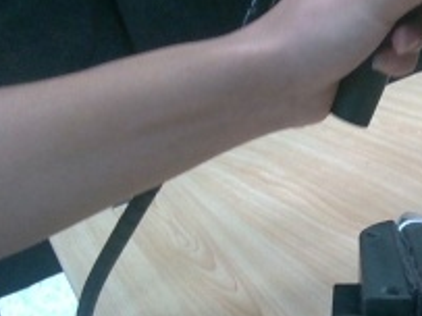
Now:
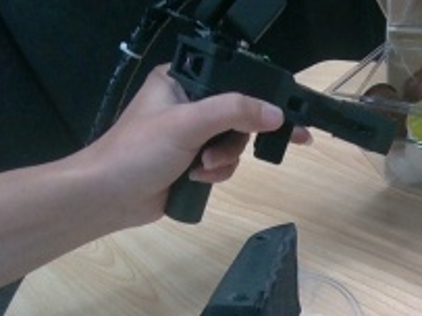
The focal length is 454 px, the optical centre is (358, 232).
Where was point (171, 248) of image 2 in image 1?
[273, 260]
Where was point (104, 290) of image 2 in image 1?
[206, 295]
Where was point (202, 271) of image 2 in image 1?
[308, 292]
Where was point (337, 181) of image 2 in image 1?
out of view
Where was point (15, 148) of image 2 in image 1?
hidden
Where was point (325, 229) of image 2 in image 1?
out of view
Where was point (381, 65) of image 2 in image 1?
out of view
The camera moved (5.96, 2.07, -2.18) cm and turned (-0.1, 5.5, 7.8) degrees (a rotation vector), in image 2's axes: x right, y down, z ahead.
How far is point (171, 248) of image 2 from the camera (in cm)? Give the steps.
In image 1: (273, 260)
Lens distortion: small
Corrected for the turn = (273, 260) rotated by (0.1, -5.5, -7.8) degrees = (232, 274)
Parallax in x = 232 - 171 = 61 px
Pixels from centre = 232 - 358 = -126 px
Depth = (focal length * move right - pixels from centre * move ahead) / parallax = (454 * 5.96 - (-126) * (-2.18)) / 61 = (2705.84 - 274.68) / 61 = 2431.16 / 61 = 39.9 cm
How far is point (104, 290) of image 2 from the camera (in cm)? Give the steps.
In image 1: (206, 295)
Lens distortion: small
Corrected for the turn = (206, 295) rotated by (0.1, -5.5, -7.8) degrees = (166, 320)
Parallax in x = 166 - 104 = 62 px
Pixels from centre = 166 - 358 = -192 px
Depth = (focal length * move right - pixels from centre * move ahead) / parallax = (454 * 5.96 - (-192) * (-2.18)) / 62 = (2705.84 - 418.56) / 62 = 2287.28 / 62 = 36.9 cm
